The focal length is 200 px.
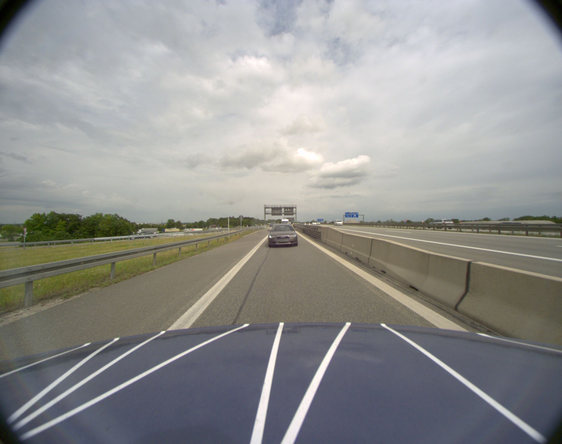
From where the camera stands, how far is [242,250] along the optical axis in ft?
40.9

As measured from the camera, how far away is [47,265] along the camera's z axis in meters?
9.74

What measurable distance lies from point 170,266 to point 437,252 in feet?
40.3

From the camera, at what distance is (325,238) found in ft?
45.7

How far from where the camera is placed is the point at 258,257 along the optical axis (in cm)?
957

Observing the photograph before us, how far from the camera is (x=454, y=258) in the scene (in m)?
8.08

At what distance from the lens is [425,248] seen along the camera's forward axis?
10834 millimetres

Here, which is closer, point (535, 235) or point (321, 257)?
point (321, 257)

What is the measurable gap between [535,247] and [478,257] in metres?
5.33

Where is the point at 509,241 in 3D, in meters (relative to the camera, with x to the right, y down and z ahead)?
(14.59, 1.11, 12.65)

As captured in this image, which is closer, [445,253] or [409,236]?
[445,253]

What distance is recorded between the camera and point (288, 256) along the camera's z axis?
31.1 feet

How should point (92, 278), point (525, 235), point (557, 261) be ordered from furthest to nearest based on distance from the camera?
point (525, 235) > point (557, 261) > point (92, 278)

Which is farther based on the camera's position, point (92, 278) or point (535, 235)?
point (535, 235)

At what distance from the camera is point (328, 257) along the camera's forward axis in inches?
359

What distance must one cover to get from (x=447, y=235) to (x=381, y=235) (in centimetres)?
541

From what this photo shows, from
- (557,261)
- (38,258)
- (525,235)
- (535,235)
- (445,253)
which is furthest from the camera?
(535,235)

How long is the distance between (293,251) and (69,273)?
8663mm

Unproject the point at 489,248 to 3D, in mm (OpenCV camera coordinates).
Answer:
(10616, 1240, 10094)

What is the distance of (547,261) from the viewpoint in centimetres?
706

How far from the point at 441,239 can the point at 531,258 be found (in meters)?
7.51

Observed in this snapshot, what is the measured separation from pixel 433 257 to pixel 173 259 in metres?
11.8

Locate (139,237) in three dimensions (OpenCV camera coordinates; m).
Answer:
(-24.54, 2.35, 34.01)
